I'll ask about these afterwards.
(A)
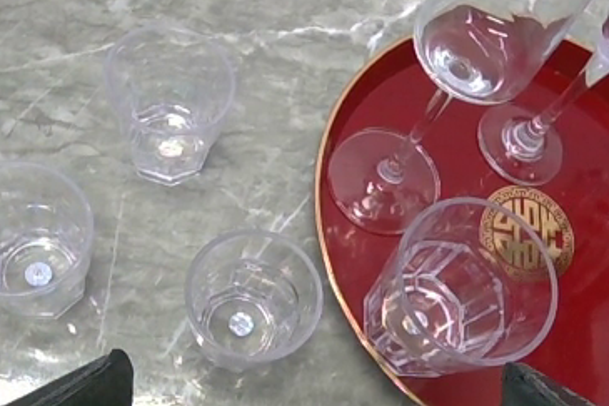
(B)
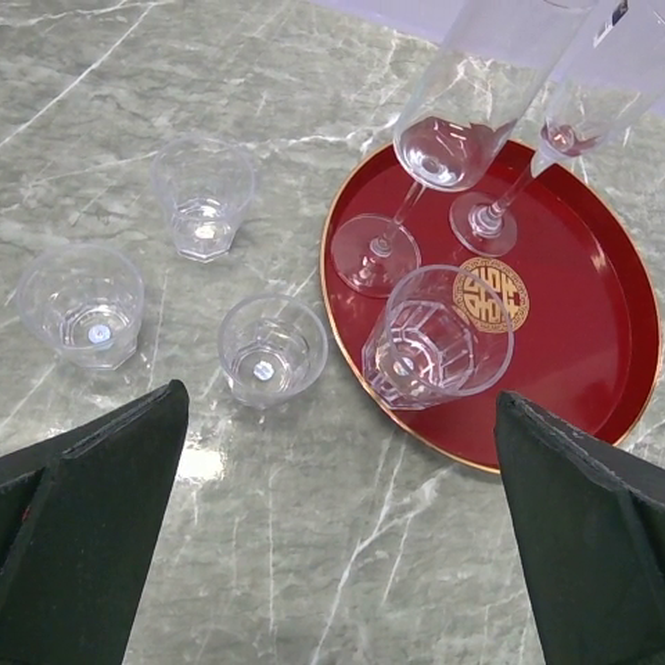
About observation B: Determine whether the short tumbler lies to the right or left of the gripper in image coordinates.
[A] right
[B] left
B
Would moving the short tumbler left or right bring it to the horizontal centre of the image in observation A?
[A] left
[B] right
B
